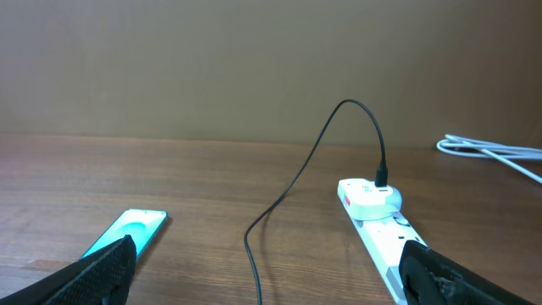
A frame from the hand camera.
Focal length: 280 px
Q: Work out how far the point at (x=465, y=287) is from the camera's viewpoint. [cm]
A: approximately 6 cm
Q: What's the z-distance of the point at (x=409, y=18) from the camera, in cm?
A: approximately 51 cm
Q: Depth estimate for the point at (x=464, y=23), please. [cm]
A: approximately 50 cm
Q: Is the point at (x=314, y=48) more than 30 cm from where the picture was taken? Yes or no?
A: yes
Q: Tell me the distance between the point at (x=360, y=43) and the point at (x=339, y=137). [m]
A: approximately 0.20 m
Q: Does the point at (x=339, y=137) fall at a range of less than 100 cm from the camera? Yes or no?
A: yes
